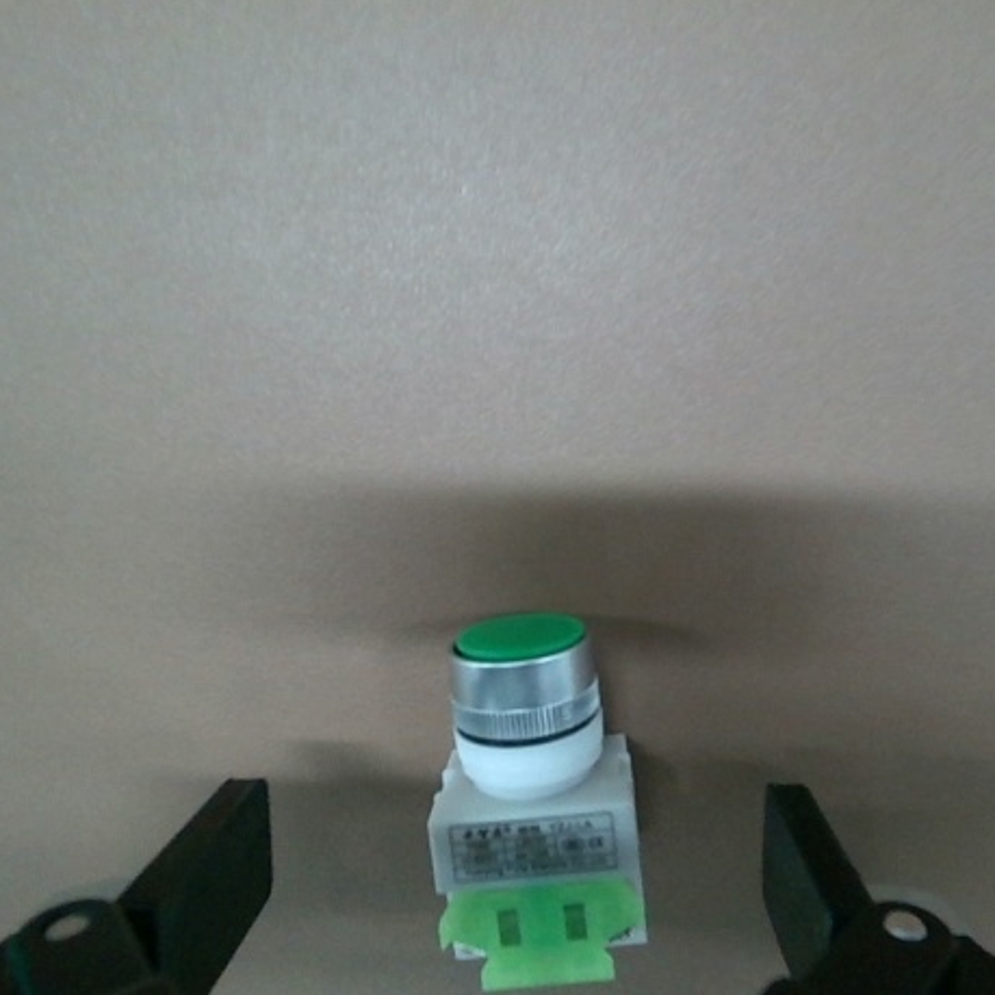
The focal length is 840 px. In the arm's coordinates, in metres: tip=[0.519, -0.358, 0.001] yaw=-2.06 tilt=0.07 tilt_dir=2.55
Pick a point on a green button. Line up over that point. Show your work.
Green button: at (510, 638)
Spot straight below the gripper: (519, 801)
Offset right in the picture ≈ -0.001 m
Offset up in the picture ≈ 0.034 m
Picture right, in the arm's axes = (cos(yaw), sin(yaw)) = (cos(-2.06), sin(-2.06)) = (-0.470, -0.883)
Picture up, in the arm's axes = (-sin(yaw), cos(yaw)) = (0.883, -0.470)
Move = offset right × picture right + offset up × picture up = -0.001 × (-0.470, -0.883) + 0.034 × (0.883, -0.470) = (0.030, -0.015) m
Target = tip + move = (0.519, -0.358) + (0.030, -0.015) = (0.549, -0.373) m
Distance to move = √(0.030² + (-0.015)²) = 0.034 m
Lined up to begin with (within 0.02 m)? 0.034 ≥ 0.02, so no
